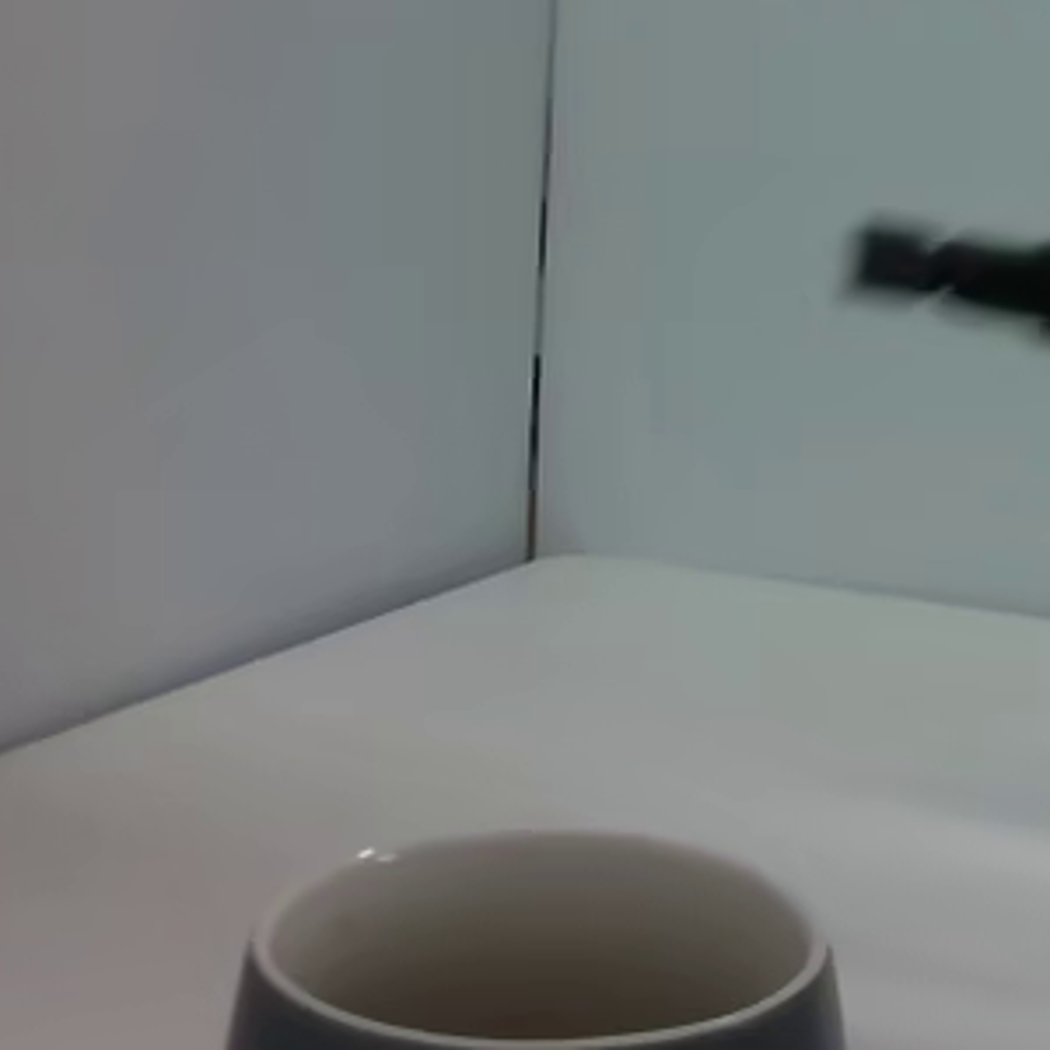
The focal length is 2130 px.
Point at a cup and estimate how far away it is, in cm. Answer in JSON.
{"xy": [575, 943], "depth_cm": 32.6}
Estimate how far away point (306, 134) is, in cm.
77.3
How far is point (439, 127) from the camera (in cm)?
86.3
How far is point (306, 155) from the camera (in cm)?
77.3
